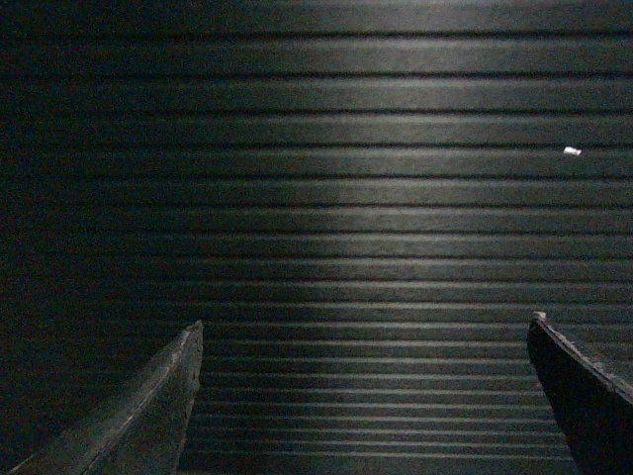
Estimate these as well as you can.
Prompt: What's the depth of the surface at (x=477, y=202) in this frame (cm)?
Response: 29.1 centimeters.

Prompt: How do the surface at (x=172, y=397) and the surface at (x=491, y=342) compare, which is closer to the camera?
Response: The surface at (x=172, y=397).

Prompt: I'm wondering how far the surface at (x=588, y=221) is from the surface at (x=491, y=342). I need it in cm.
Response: 13.2 centimeters.

